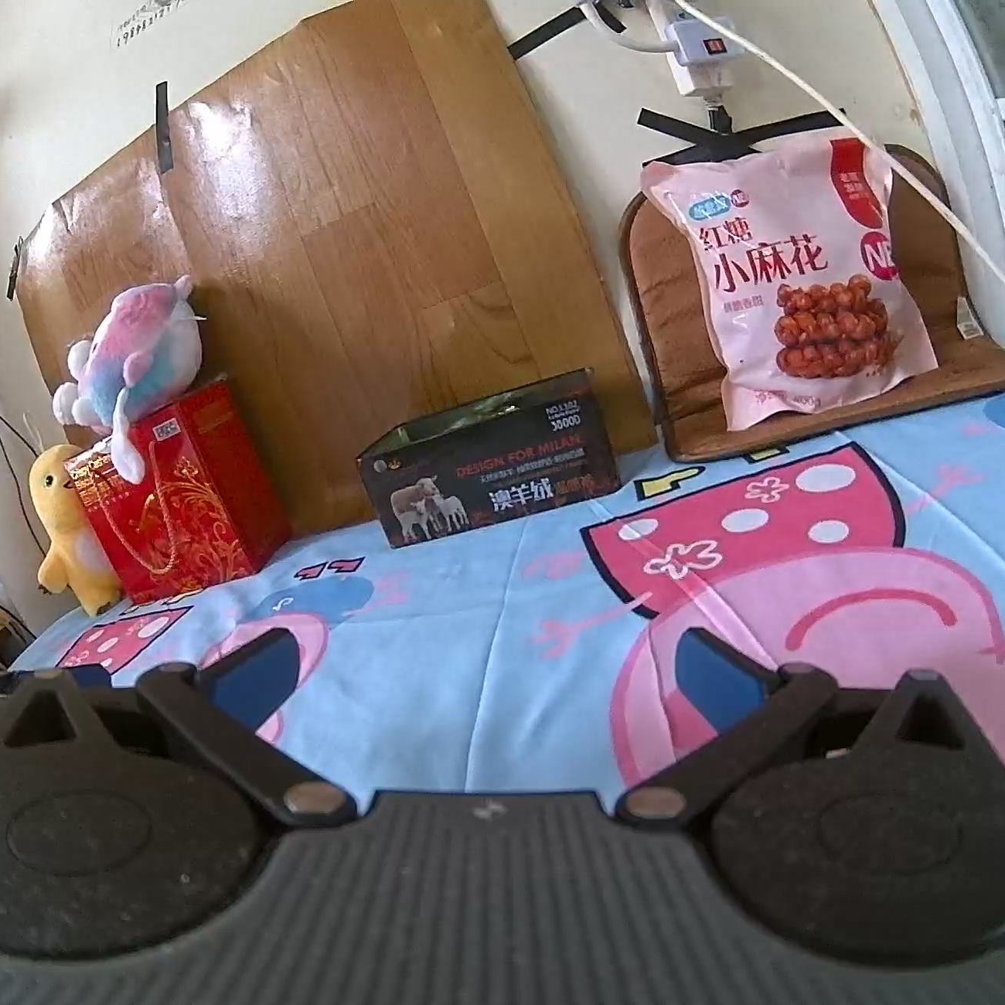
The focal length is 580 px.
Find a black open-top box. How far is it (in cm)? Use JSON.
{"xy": [492, 480], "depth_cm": 44.9}
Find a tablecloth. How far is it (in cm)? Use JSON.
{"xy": [461, 619], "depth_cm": 33.2}
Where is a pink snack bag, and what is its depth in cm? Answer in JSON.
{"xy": [805, 287], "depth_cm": 37.5}
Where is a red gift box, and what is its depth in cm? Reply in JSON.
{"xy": [183, 495], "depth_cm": 53.3}
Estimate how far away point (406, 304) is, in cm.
53.6
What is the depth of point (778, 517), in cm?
29.9
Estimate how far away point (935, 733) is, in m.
0.062
